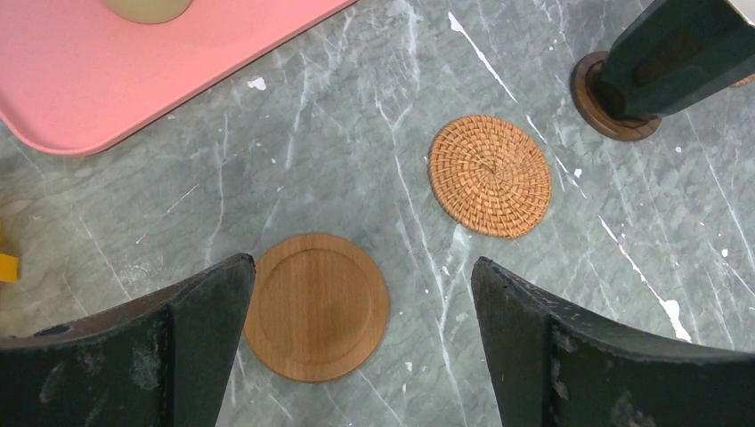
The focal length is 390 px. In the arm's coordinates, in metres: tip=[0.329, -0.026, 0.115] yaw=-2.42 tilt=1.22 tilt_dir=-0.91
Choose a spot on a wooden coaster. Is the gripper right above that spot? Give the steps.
Wooden coaster: pixel (315, 322)
Going straight down, the gripper lands at: (340, 294)
Offset right in the image ≈ -0.015 m
Offset up in the image ≈ -0.017 m
Image right, in the arm's axes = (cos(yaw), sin(yaw)) = (cos(-2.42), sin(-2.42)) = (-0.751, -0.661)
Image up, in the arm's axes = (-sin(yaw), cos(yaw)) = (0.661, -0.751)
Move = offset right × image right + offset up × image up = -0.015 × (-0.751, -0.661) + (-0.017) × (0.661, -0.751) = (0.000, 0.023) m
Target = tip + move = (0.329, -0.026) + (0.000, 0.023) = (0.329, -0.003) m
Distance to move = √(0.000² + 0.023²) = 0.023 m
Lined up (within 0.02 m)? 0.023 ≥ 0.02, so no
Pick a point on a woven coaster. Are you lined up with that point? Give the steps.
Woven coaster: pixel (489, 165)
Going straight down, the gripper lands at: (340, 294)
Offset right in the image ≈ 0.108 m
Offset up in the image ≈ 0.100 m
Image right, in the arm's axes = (cos(yaw), sin(yaw)) = (cos(-2.42), sin(-2.42)) = (-0.751, -0.661)
Image up, in the arm's axes = (-sin(yaw), cos(yaw)) = (0.661, -0.751)
Move = offset right × image right + offset up × image up = 0.108 × (-0.751, -0.661) + 0.100 × (0.661, -0.751) = (-0.015, -0.146) m
Target = tip + move = (0.329, -0.026) + (-0.015, -0.146) = (0.314, -0.172) m
Distance to move = √((-0.015)² + (-0.146)²) = 0.147 m
Lined up (within 0.02 m)? 0.147 ≥ 0.02, so no
